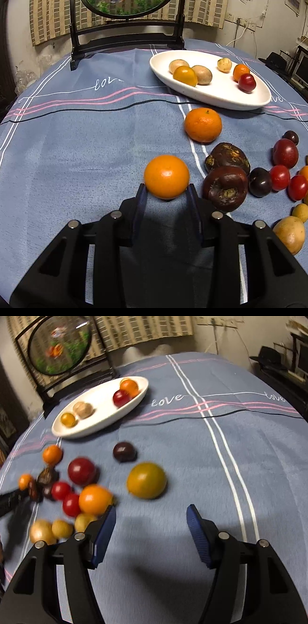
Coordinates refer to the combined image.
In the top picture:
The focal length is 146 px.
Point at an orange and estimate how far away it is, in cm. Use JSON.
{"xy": [166, 176], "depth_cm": 10.5}
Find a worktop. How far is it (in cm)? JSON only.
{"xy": [71, 154], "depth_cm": 14.0}
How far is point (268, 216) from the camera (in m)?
0.12
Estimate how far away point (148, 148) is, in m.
0.15
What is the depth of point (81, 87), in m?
0.23
